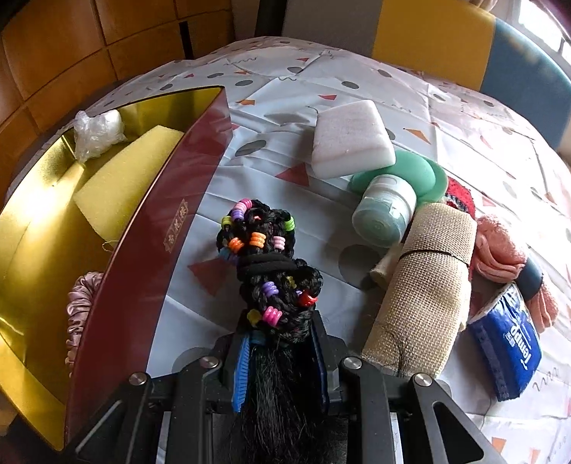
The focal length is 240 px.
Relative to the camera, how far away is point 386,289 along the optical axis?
0.13m

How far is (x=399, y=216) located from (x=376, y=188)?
0.074ft

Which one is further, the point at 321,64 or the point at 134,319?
the point at 321,64

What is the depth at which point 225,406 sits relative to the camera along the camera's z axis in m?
0.06

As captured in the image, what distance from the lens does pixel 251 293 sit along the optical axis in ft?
0.32

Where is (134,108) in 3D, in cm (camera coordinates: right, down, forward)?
(-16.3, -14.1, 19.4)

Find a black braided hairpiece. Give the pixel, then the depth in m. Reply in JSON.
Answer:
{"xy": [269, 264], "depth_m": 0.102}

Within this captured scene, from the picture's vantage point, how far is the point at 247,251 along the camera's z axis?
0.350ft

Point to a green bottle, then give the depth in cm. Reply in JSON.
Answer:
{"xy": [387, 209], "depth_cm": 12.8}

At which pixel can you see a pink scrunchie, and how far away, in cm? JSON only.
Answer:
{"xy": [79, 307], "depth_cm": 9.6}

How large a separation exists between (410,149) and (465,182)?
2.79 inches

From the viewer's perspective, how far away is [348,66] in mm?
366

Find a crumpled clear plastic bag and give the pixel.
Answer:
(98,132)

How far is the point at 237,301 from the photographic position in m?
0.12

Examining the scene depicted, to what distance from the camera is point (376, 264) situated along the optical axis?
13.8 centimetres

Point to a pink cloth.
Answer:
(500, 249)

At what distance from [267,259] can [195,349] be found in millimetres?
63

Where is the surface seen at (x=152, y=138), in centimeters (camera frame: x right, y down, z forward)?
(-10.9, -8.0, 16.3)

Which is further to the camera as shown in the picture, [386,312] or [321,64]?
[321,64]

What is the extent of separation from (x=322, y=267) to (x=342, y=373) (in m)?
0.07

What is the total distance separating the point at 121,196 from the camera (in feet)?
0.42

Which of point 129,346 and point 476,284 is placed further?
point 476,284

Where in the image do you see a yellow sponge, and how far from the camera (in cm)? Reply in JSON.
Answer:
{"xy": [127, 180], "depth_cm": 13.6}
